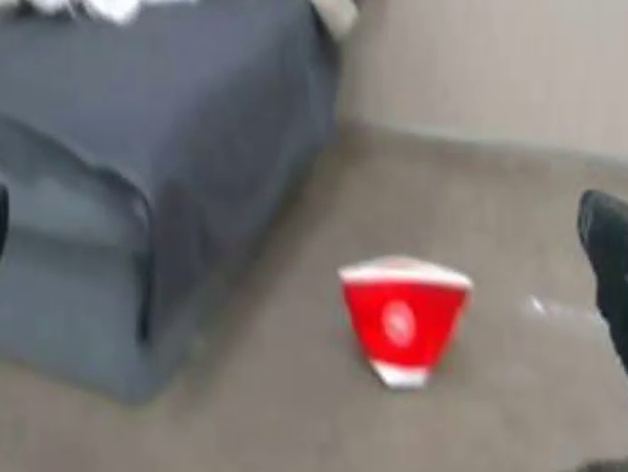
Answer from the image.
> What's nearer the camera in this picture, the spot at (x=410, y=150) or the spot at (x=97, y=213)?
The spot at (x=97, y=213)
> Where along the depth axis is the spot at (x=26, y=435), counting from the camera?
Approximately 77.9 centimetres
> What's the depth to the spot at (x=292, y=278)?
Approximately 105.0 centimetres
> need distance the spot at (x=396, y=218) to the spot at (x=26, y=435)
Approximately 65.4 centimetres
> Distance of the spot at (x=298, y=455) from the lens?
Approximately 79.6 centimetres
